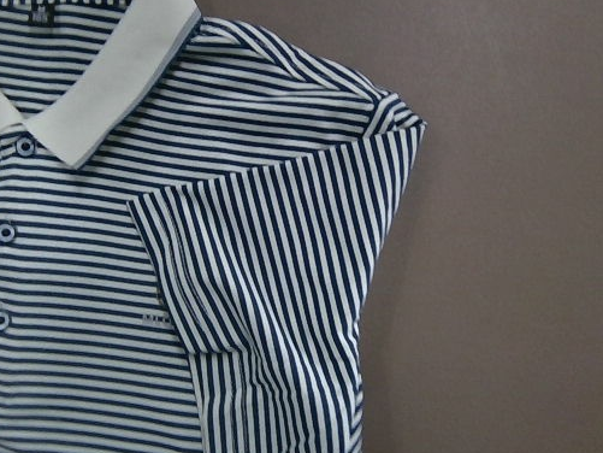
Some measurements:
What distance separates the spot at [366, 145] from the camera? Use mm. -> about 295 mm
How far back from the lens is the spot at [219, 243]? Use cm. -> about 30.1 cm
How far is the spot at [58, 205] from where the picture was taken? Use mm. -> about 306 mm
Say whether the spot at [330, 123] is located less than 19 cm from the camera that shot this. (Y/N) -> N
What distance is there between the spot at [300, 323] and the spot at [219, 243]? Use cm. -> about 6.1 cm
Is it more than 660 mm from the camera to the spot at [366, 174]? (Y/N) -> N
